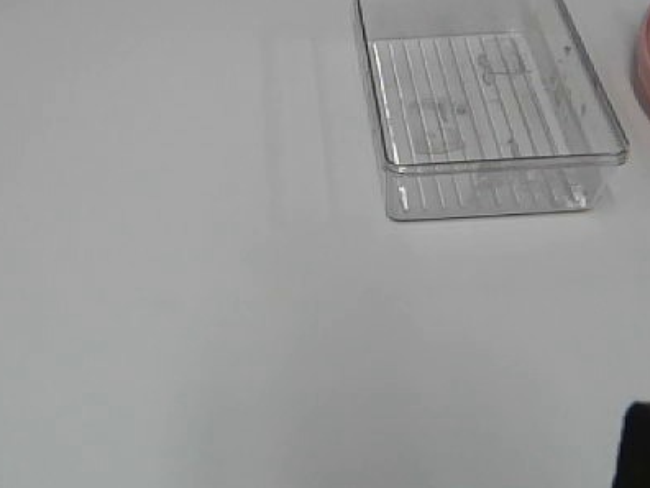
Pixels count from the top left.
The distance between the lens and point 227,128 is 0.528 m.
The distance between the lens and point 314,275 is 0.452 m.
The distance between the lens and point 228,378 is 0.409 m.
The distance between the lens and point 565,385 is 0.410 m.
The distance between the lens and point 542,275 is 0.455 m.
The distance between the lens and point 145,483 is 0.373 m.
